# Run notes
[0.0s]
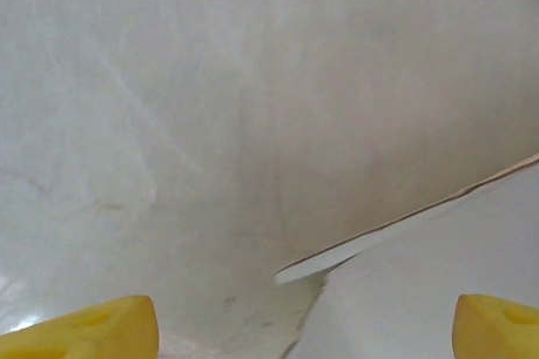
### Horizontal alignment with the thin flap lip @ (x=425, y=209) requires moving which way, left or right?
Right.

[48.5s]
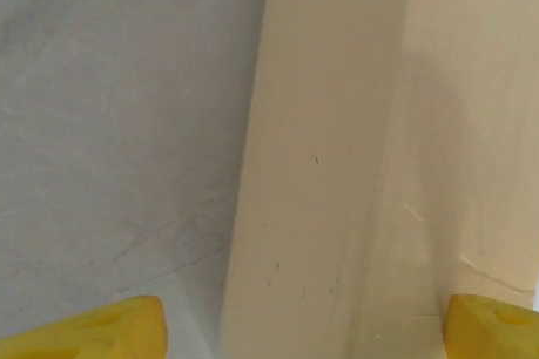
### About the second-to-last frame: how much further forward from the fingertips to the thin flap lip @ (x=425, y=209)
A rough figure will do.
8 centimeters.

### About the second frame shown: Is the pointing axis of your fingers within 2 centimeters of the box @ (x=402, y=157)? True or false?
False.

